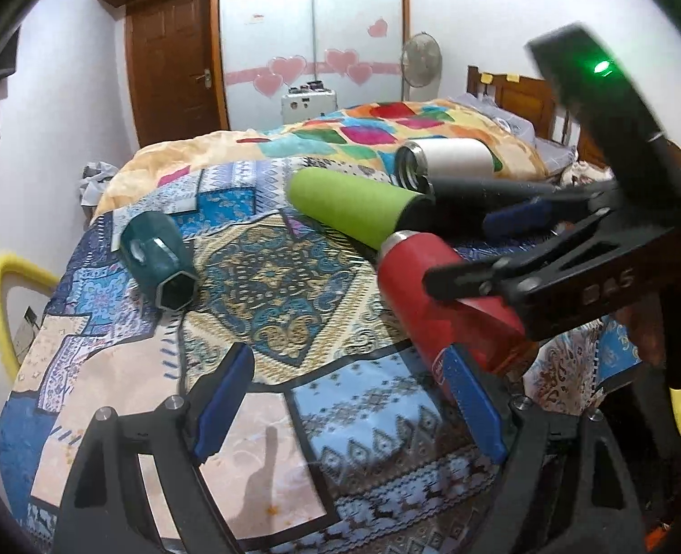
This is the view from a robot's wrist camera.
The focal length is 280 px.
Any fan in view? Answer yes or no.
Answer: Yes
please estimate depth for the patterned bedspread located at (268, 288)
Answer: 24.1 cm
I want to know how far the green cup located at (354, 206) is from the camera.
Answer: 25.0 cm
